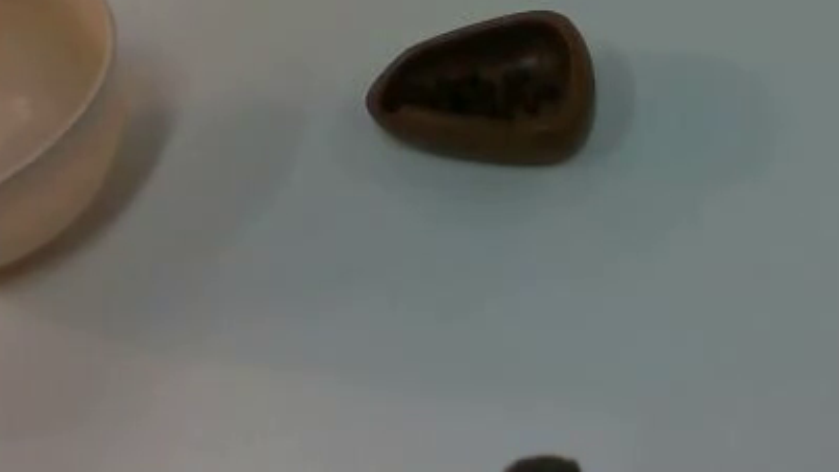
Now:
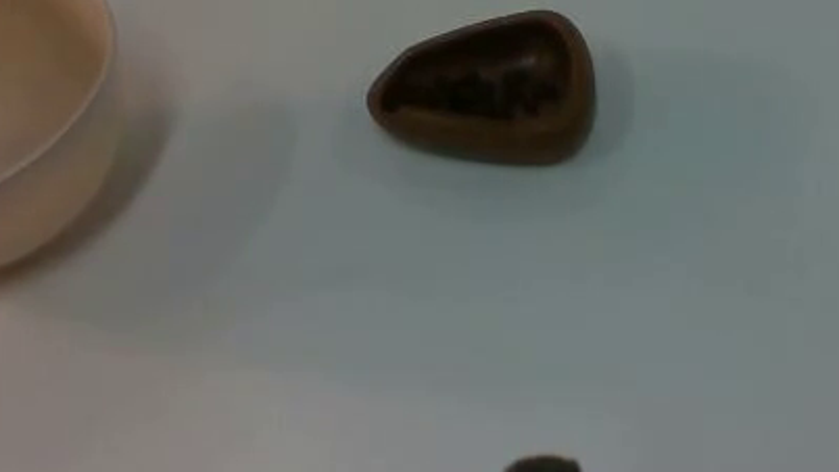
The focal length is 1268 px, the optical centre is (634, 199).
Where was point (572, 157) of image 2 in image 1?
[572, 157]
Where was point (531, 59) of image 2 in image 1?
[532, 59]
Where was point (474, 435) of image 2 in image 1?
[474, 435]
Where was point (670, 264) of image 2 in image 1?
[670, 264]
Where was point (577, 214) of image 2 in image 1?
[576, 214]
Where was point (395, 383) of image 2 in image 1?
[395, 383]
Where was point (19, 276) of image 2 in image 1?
[20, 276]
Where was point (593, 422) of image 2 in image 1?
[593, 423]
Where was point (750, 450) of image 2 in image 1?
[749, 450]
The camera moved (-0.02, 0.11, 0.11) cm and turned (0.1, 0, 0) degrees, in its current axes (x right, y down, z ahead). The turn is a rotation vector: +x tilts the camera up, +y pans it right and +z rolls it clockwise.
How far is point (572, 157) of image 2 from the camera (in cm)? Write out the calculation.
Same point in image 1: (572, 157)
Lens distortion: small
Without the rotation = (572, 157) rotated by (-0.1, 0, 0) degrees = (572, 159)
Shift in y = 159 - 157 = 2 px, too small to triangulate
Estimated depth ~ 52.0 cm
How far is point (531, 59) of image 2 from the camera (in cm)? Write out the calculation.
Same point in image 1: (532, 59)
Lens distortion: small
Without the rotation = (532, 59) rotated by (-0.1, 0, 0) degrees = (532, 61)
Shift in y = 61 - 59 = 2 px, too small to triangulate
Estimated depth ~ 51.6 cm
